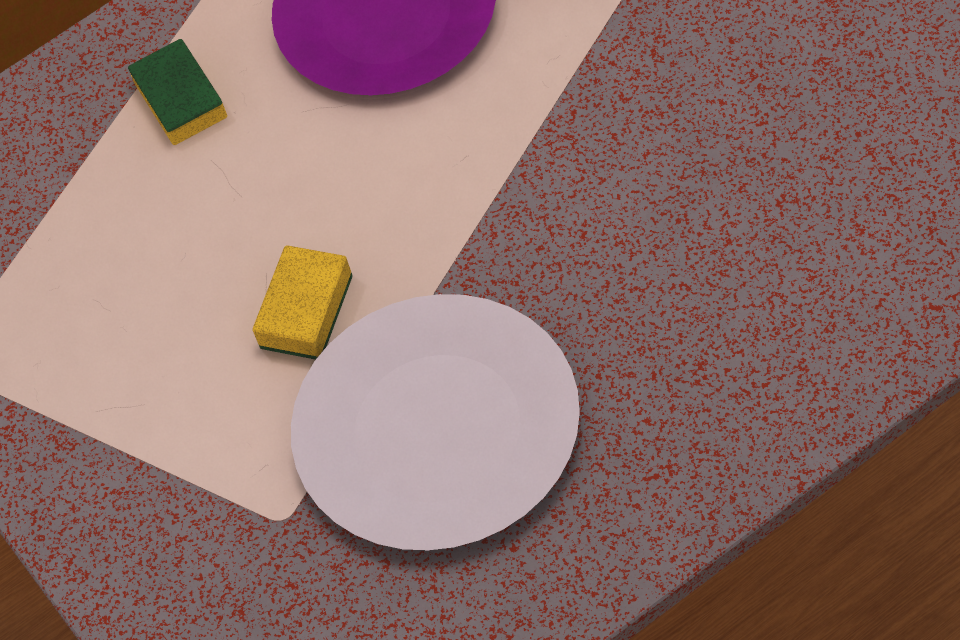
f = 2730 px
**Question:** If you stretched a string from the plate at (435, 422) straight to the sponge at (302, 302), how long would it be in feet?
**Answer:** Roughly 0.6 feet in a straight line.

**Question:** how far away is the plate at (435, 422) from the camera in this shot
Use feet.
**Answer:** That's 8.3 feet.

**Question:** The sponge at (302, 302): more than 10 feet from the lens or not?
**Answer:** No

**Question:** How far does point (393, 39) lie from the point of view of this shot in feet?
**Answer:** About 9.1 feet from the camera.

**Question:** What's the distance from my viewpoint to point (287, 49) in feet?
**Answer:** Roughly 9.0 feet from the viewpoint.

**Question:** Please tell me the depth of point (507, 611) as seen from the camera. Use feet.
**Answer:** It's 7.9 feet away.

